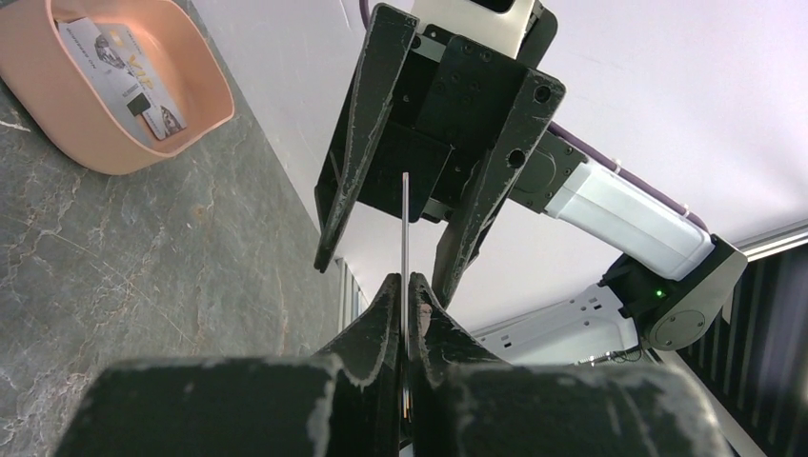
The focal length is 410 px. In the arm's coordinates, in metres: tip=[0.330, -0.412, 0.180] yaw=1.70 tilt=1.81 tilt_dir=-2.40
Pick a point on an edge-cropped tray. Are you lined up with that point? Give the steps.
Edge-cropped tray: at (105, 157)
Where the gripper would land, going straight down: (16, 438)
Offset right in the picture: about -0.104 m (measured in the arm's xy plane; from this camera angle, the point appears right of the landing spot)
Offset up in the picture: about 0.095 m
Picture right, in the arm's axes = (cos(yaw), sin(yaw)) = (cos(1.70), sin(1.70)) = (-0.129, 0.992)
Picture up, in the arm's axes = (-sin(yaw), cos(yaw)) = (-0.992, -0.129)
Move = offset right * picture right + offset up * picture up = -0.104 * (-0.129, 0.992) + 0.095 * (-0.992, -0.129) = (-0.081, -0.115) m
Target = tip + move = (0.330, -0.412) + (-0.081, -0.115) = (0.249, -0.527) m
Length of the move = sqrt((-0.081)^2 + (-0.115)^2) = 0.141 m
Lined up (within 0.02 m)? 0.141 >= 0.02, so no
